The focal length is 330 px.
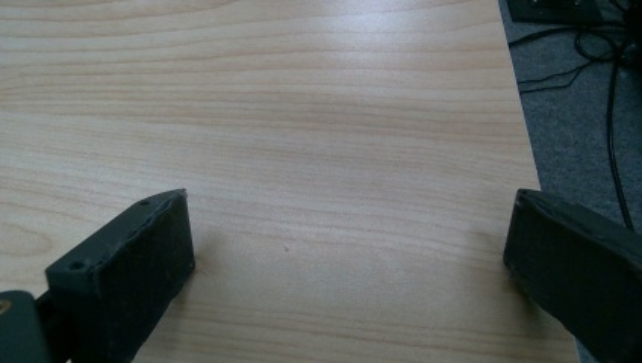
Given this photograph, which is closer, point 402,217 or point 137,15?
point 402,217

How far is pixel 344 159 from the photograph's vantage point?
11.4 centimetres

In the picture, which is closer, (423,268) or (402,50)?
(423,268)

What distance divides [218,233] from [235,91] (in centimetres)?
5.7

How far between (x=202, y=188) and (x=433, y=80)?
3.77 inches

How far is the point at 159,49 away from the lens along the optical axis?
138 mm

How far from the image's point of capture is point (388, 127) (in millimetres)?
120

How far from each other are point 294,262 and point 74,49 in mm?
134

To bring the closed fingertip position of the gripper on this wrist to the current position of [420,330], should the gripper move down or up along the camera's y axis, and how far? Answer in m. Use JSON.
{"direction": "down", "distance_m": 0.035}

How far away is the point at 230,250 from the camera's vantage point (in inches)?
3.97

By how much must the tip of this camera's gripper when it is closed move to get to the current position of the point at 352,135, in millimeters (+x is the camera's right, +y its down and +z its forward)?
(2, -23, 6)

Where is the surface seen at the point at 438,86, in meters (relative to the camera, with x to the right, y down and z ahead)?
(0.046, -0.037, 0.128)

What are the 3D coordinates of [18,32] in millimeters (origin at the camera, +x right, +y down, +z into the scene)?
(-131, -65, 143)

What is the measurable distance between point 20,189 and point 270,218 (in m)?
0.087

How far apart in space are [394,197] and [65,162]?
0.115m

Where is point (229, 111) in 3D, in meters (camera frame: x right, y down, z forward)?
(-0.034, -0.026, 0.123)

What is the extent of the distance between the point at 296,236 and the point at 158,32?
0.365 feet

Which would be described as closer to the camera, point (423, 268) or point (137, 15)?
point (423, 268)

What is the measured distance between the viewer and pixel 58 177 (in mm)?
113

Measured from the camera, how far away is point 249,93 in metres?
0.127

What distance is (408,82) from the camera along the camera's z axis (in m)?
0.129

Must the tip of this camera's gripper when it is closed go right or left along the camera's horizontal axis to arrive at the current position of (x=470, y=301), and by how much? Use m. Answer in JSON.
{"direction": "right", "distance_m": 0.034}

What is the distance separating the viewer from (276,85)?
12.9cm

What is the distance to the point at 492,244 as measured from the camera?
10.0 cm

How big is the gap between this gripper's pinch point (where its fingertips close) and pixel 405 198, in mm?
19
